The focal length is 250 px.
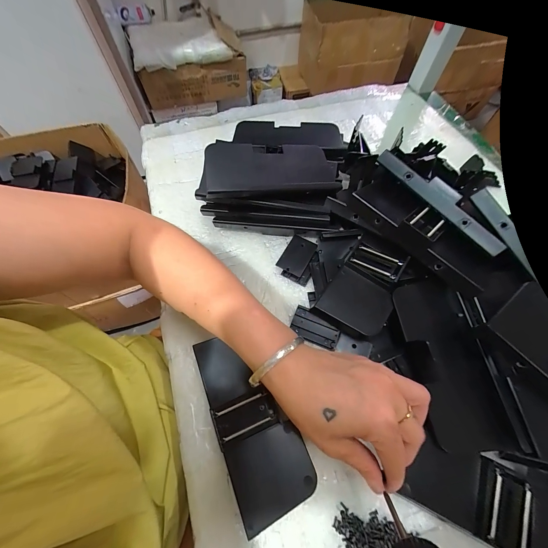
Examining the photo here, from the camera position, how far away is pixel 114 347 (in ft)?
0.929

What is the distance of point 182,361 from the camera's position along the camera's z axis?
0.924 feet

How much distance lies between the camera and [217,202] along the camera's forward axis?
31.7 cm

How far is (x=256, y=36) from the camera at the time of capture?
1183 mm

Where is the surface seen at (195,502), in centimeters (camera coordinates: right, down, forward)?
(-7.2, 20.8, 23.1)

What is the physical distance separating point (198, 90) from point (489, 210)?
1.580 metres

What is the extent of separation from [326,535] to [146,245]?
30.1 centimetres

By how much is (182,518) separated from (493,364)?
37.1 cm

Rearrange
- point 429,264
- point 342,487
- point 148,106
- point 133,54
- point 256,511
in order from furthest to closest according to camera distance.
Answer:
point 148,106
point 133,54
point 429,264
point 342,487
point 256,511

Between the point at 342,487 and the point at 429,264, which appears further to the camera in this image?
the point at 429,264

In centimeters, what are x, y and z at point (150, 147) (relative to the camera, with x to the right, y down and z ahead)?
(-21.5, -21.9, 43.9)

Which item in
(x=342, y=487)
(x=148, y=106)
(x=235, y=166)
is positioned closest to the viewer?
(x=342, y=487)

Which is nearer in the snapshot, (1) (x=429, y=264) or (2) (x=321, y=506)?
(2) (x=321, y=506)

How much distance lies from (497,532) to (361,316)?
0.195 meters

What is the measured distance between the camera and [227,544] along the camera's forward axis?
0.218m

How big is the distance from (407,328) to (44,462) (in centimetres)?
30.0

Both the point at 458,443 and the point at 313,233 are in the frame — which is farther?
the point at 313,233

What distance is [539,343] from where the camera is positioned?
223 millimetres

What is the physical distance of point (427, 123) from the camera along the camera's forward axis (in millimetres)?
469

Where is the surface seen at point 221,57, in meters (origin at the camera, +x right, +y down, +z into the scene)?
(-0.245, -1.011, 1.179)

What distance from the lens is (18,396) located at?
0.461ft

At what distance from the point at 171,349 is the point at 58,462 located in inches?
5.74

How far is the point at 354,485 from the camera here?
23.6cm
